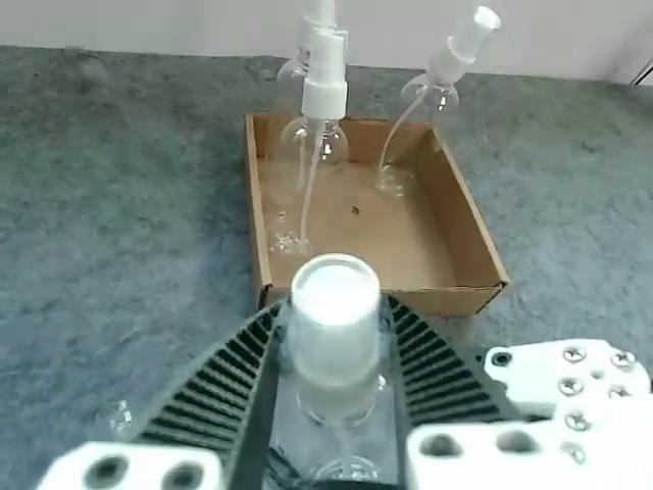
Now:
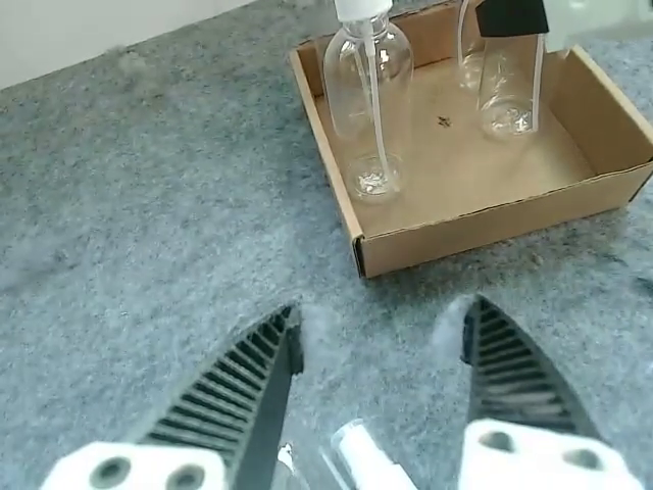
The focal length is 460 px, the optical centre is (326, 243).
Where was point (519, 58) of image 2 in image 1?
[422, 180]
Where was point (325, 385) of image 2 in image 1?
hidden
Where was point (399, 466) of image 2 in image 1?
hidden
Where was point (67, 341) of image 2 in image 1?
out of view
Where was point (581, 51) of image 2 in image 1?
[467, 191]
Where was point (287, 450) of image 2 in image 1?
hidden
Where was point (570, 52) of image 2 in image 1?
[459, 189]
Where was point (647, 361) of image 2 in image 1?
hidden
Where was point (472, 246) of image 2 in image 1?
hidden
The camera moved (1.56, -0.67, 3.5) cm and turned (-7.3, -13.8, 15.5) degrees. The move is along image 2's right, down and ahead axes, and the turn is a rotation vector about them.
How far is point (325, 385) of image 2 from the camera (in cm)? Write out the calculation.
In image 1: hidden, so can't triangulate
Depth ≈ 22.0 cm
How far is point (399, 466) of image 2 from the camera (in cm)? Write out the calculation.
In image 1: hidden, so can't triangulate
Depth ≈ 19.8 cm
